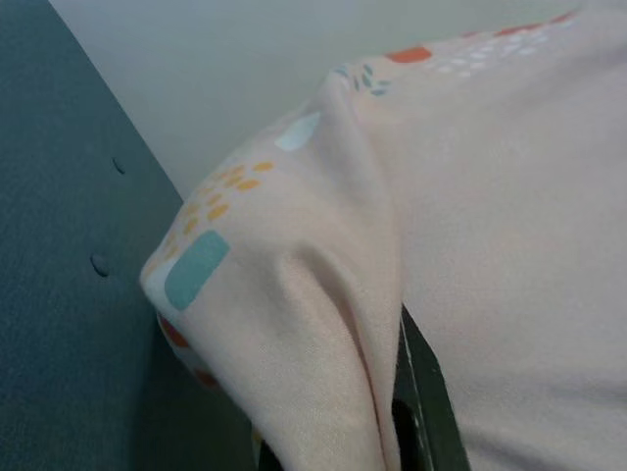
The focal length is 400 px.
> Along the viewing direction, how far away is pixel (x=94, y=128) in cm? No need to be exact.
approximately 51 centimetres
> Of the two, pixel (x=412, y=231) and pixel (x=35, y=368), which is closest to the camera?
pixel (x=412, y=231)
> Please tell me whether pixel (x=187, y=287) or pixel (x=130, y=340) is farther from the camera.
pixel (x=130, y=340)
> Depth reading at pixel (x=399, y=310) in cm? No need to be exact.
approximately 8 centimetres
> What's the z-distance of pixel (x=347, y=242) from the camera in cm? No need to be exact.
approximately 9 centimetres
> distance pixel (x=94, y=128) and pixel (x=347, y=242)
(in cm) No need to be exact.
approximately 53 centimetres
